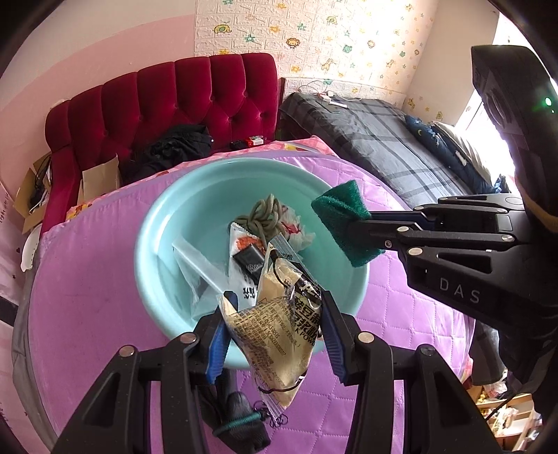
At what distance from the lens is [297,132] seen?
120.4 cm

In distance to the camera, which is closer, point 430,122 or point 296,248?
point 296,248

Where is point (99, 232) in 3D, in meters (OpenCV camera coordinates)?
(-0.315, -0.017, 0.291)

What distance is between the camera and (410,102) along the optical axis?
1.550 metres

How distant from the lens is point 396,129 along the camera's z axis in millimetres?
1219

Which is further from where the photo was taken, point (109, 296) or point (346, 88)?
point (346, 88)

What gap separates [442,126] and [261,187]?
1663 mm

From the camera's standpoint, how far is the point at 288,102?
115.7 centimetres

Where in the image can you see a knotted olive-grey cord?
(266, 218)

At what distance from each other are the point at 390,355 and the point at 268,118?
123.2cm

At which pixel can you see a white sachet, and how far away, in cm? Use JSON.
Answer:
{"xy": [235, 280], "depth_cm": 23.9}

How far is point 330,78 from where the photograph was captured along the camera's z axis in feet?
3.807

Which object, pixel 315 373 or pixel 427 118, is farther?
pixel 427 118

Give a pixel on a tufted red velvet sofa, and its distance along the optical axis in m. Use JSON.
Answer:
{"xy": [191, 87], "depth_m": 0.749}

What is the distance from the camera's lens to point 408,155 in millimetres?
1027

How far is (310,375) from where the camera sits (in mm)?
240

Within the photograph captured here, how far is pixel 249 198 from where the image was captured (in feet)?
1.049

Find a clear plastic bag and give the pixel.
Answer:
[195,265]

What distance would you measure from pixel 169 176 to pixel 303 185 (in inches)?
10.76

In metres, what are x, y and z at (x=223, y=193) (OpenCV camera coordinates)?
(-0.076, -0.070, 0.305)

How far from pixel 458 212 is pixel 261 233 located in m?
0.228
